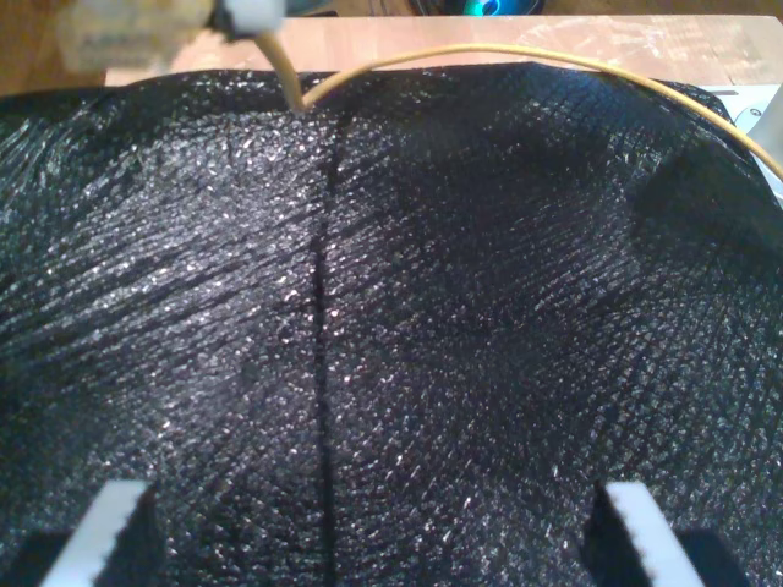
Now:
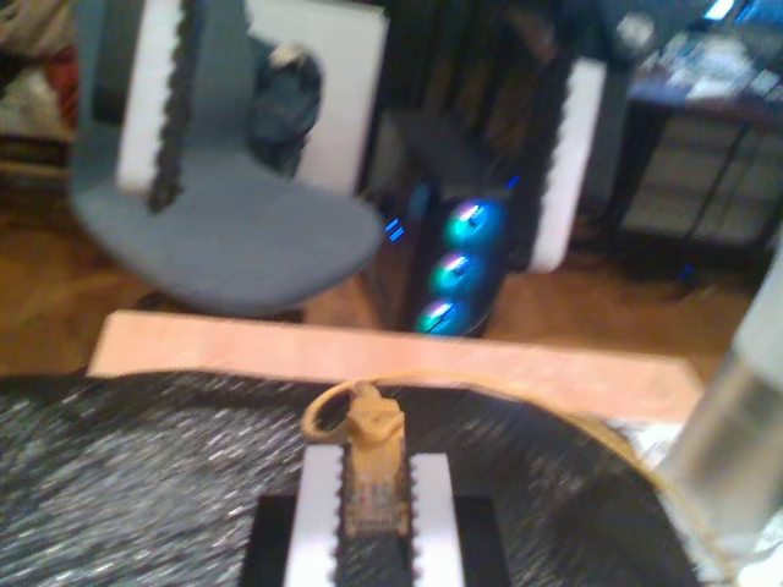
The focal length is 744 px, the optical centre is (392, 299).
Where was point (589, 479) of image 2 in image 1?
[672, 150]
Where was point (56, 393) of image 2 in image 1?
[66, 108]
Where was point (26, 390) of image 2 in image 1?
[32, 106]
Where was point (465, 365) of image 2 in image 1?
[523, 41]
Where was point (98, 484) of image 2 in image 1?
[130, 200]
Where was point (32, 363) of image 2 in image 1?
hidden
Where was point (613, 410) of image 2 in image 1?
[697, 75]
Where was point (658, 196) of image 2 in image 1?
out of view
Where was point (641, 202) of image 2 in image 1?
out of view
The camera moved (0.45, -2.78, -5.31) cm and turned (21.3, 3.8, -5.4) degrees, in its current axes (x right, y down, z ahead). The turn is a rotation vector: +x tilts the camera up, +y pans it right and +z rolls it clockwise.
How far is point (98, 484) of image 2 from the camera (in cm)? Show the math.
Same point in image 1: (130, 200)
Lens distortion: small
With the camera's turn undone = (130, 200) rotated by (-21.3, -3.8, 5.4) degrees = (66, 453)
Disparity in x = 66 − 98 = -32 px
Pixels from centre = 66 − 392 = -326 px
Depth = (focal length × move right − pixels from centre × move ahead) ÷ disparity = (744 × 0.45 − (-326) × (-5.31)) ÷ (-32) = (334.8 − 1731.06) ÷ (-32) = -1396.26 ÷ (-32) = 43.6 cm
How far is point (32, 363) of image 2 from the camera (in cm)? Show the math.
Same point in image 1: hidden, so can't triangulate
Depth ≈ 166.1 cm
